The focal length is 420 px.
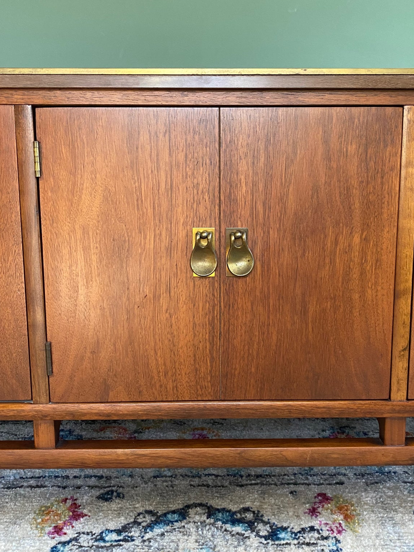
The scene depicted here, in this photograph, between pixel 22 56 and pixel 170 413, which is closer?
pixel 170 413

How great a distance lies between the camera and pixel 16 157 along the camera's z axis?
655 millimetres

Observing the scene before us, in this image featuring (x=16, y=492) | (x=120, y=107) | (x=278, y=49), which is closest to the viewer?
(x=120, y=107)

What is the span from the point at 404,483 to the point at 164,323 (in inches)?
21.3

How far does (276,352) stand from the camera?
694mm

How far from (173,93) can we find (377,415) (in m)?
0.63

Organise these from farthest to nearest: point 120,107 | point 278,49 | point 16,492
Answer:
1. point 278,49
2. point 16,492
3. point 120,107

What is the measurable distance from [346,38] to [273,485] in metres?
1.07

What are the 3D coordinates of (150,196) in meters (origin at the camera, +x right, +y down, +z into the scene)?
(-0.09, -0.12, 0.66)

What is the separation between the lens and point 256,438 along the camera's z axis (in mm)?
826

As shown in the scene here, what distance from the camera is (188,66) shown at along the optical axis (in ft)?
3.53

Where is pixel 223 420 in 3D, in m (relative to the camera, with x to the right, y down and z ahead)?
(0.04, 0.35, 1.02)

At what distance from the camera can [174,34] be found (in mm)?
1062

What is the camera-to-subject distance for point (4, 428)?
1.03m

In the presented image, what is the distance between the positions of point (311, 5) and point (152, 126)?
697mm

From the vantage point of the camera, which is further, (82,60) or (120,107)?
(82,60)

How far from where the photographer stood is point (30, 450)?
28.3 inches

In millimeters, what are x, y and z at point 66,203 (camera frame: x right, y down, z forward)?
(-221, -114, 666)

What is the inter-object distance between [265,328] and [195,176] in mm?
271

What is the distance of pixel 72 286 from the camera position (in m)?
0.68

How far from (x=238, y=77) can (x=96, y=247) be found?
343 mm

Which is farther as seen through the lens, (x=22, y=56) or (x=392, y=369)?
(x=22, y=56)

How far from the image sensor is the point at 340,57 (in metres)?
1.07
